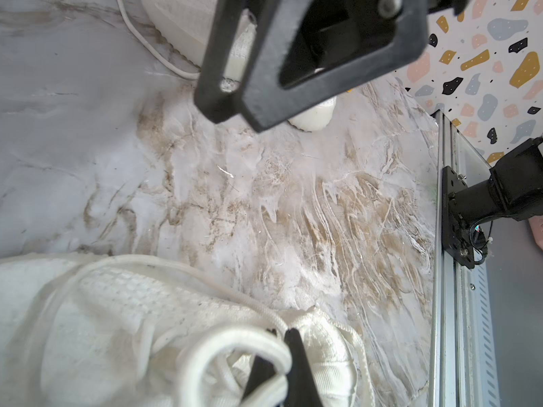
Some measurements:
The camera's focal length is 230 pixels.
Tell me the distance between the camera and point column 12, row 89. No need to be exact. 17 cm.
Depth comparison between point column 31, row 22 and point column 392, row 206: which is farther? Point column 392, row 206.
Which one is deeper in the image, point column 113, row 383 or point column 292, row 146? Point column 292, row 146.
What's nearer the camera in this picture, point column 96, row 231 or point column 151, row 161? Point column 96, row 231.
Find the real distance, not the image one, between point column 31, row 22 and point column 12, row 89. No need to be exact. 7 cm.
